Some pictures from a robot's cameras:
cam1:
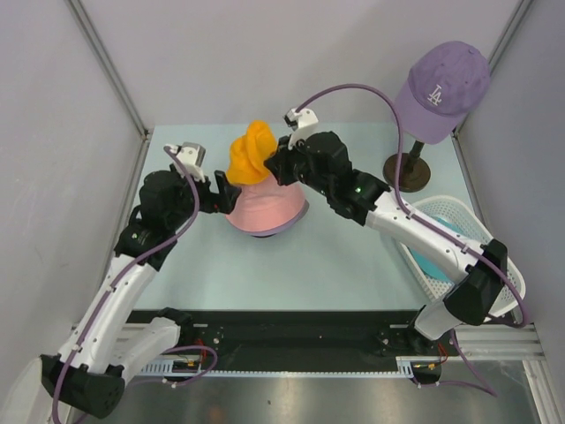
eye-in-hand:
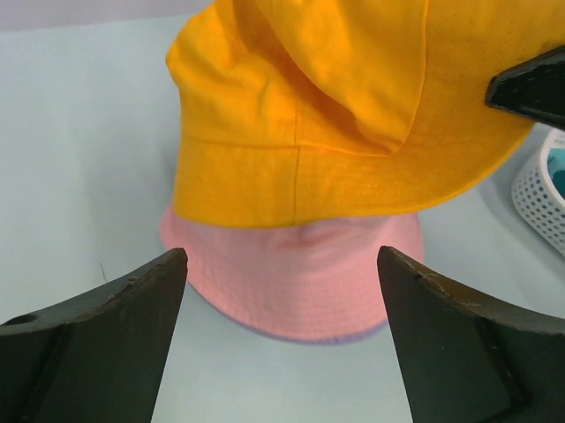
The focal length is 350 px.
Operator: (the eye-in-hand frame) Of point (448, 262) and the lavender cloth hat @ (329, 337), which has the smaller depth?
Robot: the lavender cloth hat @ (329, 337)
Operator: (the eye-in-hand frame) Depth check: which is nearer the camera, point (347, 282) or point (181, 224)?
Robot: point (347, 282)
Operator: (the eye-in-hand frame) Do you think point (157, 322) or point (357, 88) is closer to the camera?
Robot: point (157, 322)
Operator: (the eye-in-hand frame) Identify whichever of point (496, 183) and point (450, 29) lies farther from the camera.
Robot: point (496, 183)
